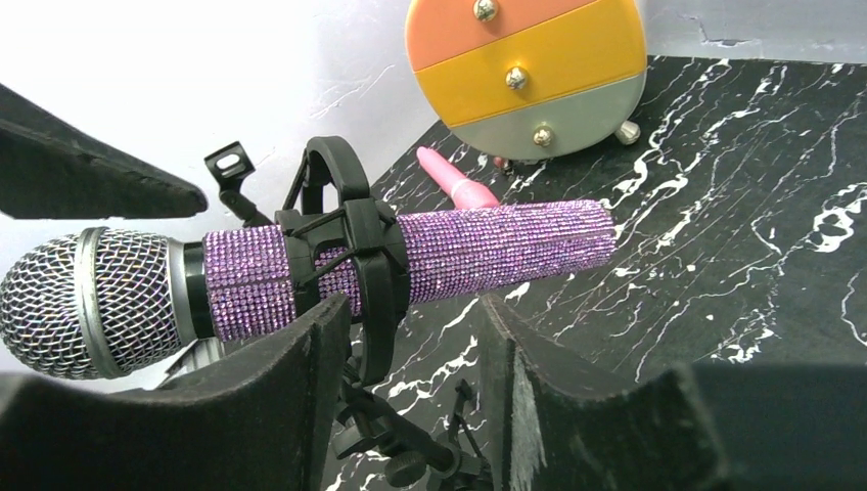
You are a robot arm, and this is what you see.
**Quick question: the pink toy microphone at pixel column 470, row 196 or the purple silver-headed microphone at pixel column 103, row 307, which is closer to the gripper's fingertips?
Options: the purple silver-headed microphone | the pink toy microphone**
the purple silver-headed microphone

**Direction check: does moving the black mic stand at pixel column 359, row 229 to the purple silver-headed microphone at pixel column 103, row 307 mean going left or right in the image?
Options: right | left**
left

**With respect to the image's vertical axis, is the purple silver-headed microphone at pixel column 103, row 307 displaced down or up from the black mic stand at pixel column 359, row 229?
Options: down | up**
down

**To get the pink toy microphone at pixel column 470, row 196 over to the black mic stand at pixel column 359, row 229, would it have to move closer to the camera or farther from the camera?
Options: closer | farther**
closer

